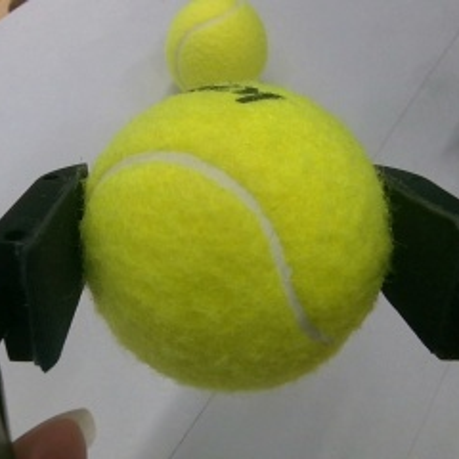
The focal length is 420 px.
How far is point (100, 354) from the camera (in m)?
0.213
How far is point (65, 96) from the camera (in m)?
0.292
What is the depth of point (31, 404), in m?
0.201
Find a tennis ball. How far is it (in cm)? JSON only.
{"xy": [236, 226], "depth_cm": 7.7}
